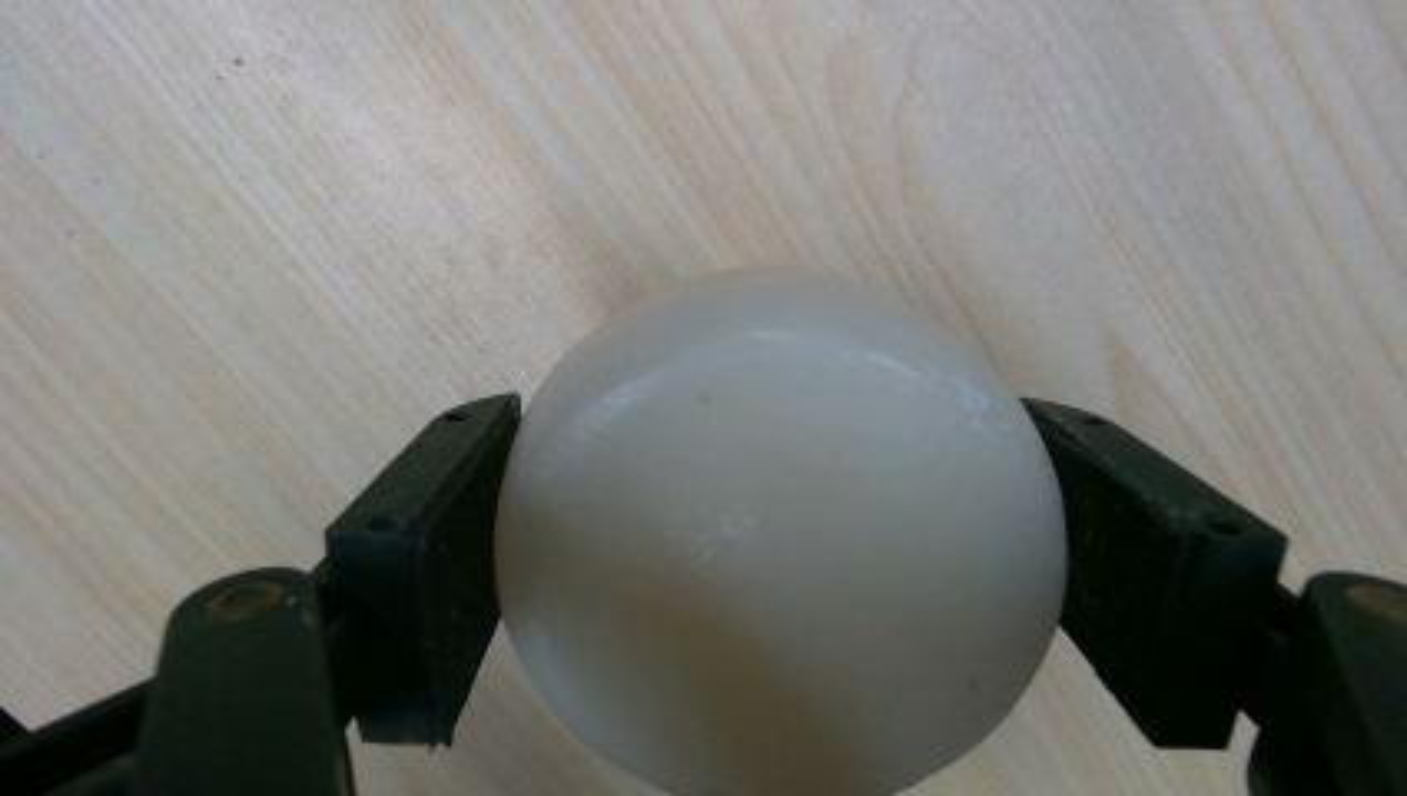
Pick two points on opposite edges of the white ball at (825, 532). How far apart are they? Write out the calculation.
Actual size ≈ 6.2 cm
Endpoints: (499, 532), (1063, 532)
Apparent size = 1063 - 499 = 564 px
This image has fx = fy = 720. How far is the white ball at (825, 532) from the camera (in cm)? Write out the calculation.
Distance = focal length * actual size / apparent size = 720 * 6.2 / 564 = 7.9 cm
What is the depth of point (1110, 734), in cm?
17.3
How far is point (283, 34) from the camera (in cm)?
13.5
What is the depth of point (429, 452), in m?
0.080
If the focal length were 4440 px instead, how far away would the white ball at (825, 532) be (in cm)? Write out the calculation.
Distance = focal length * actual size / apparent size = 4440 * 6.2 / 564 = 48.8 cm
